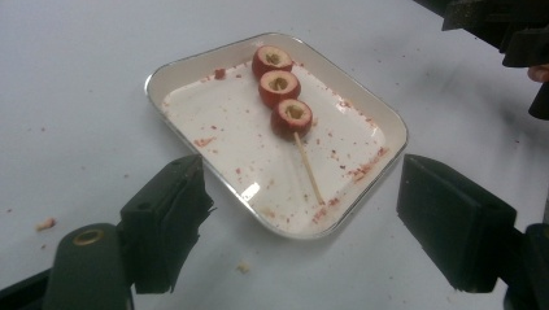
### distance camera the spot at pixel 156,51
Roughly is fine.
22 centimetres

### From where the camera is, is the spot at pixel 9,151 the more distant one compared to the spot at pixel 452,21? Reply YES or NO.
NO

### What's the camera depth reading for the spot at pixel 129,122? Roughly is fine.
18 centimetres

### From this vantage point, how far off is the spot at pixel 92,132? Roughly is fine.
17 centimetres

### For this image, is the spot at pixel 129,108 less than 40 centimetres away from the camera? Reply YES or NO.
YES

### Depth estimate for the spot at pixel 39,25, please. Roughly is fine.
21 centimetres

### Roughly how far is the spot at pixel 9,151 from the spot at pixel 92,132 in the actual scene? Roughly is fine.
4 centimetres

